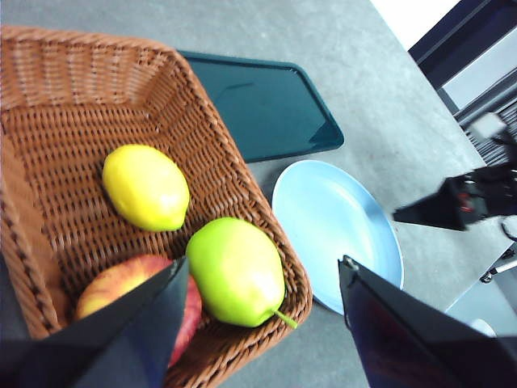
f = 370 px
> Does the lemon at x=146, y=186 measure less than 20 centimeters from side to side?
yes
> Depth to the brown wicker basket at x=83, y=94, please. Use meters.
Somewhere near 0.338 meters.
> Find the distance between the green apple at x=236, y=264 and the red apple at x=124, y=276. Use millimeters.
Straight line: 77 millimeters.
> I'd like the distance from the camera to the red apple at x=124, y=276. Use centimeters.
Looks like 21.9 centimeters.
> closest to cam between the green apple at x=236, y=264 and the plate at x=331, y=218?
It looks like the green apple is nearer.
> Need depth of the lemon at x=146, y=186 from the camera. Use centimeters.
Roughly 27.5 centimeters from the viewpoint.
